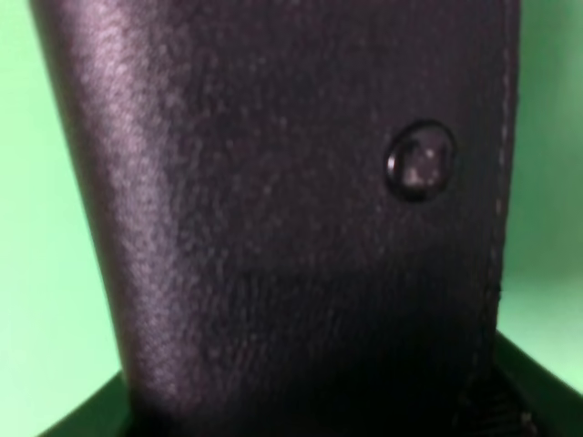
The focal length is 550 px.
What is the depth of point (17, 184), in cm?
19.2
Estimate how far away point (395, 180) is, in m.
0.07
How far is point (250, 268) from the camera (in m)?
0.07
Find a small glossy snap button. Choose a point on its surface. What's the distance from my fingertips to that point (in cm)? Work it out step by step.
Where the fingertips would meet: at (311, 356), depth ≈ 12.4 cm
Small glossy snap button: at (422, 152), depth ≈ 7.0 cm
Forward = object depth − fingertip depth = 7.0 − 12.4 = -5.4 cm
Right of the fingertips ≈ 1.2 cm
Down from the fingertips ≈ -3.9 cm
Distance = √(forward² + right² + down²) = √((-5.4)² + 1.2² + (-3.9)²) = 6.8 cm
